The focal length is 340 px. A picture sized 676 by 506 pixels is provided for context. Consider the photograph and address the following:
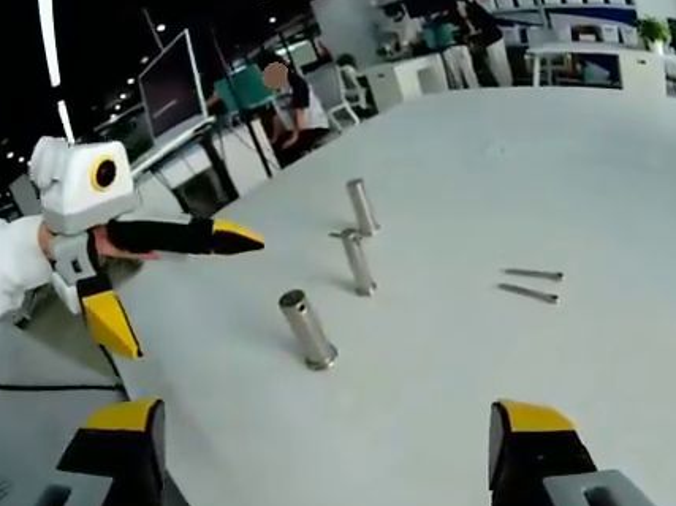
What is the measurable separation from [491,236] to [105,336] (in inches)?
13.10

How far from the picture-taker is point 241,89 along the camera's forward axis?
1730 mm

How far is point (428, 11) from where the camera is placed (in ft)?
10.13

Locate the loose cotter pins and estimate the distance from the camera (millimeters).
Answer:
(529,293), 237 millimeters

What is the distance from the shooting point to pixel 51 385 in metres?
0.21

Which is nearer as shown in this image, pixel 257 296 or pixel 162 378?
pixel 162 378

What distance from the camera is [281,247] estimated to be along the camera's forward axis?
17.13 inches

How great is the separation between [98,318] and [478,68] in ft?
14.85

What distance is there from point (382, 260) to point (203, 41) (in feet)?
6.84

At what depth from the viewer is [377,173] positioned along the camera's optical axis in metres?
0.55

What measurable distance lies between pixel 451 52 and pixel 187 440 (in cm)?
422.2

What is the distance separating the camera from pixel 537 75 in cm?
229.9

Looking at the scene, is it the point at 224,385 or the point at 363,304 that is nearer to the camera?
the point at 224,385

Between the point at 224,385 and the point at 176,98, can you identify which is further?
the point at 176,98

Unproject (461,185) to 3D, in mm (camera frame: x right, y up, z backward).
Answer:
(164, 88, -420)

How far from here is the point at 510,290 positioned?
0.25 metres

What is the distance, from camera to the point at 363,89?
10.979 ft

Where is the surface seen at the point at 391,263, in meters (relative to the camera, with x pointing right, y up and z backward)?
(0.053, -0.010, -0.331)
